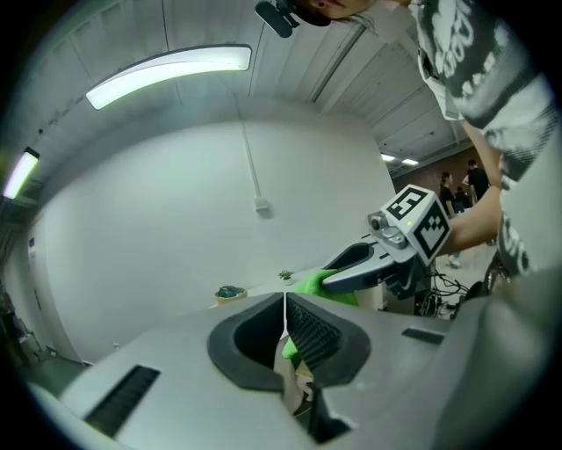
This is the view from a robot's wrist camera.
[request] What is the distance between the camera and pixel [288, 198]? [inches] Just the number.
[reply] 41.8
[request] How far is pixel [399, 286] from me, looking through this camera? [inches] Just the number.
[reply] 5.3
[request] How far would I have to move to get from pixel [288, 198] to pixel [300, 112] in a straight line? [inches] Just the number.
[reply] 44.1
[request] Answer this for the image: pixel [300, 112] closer to the camera than pixel [289, 278]?
[reply] no
[request] What depth does the camera see pixel [399, 179] at? [inches] Just the number.
[reply] 158.2
[request] Can you estimate how far pixel [183, 235] is from pixel [203, 272]? [inches] Just the number.
[reply] 11.5
[request] Tell me how far into the scene pixel [203, 272] sits, measured from the camera. [inches] Just the number.
[reply] 32.0
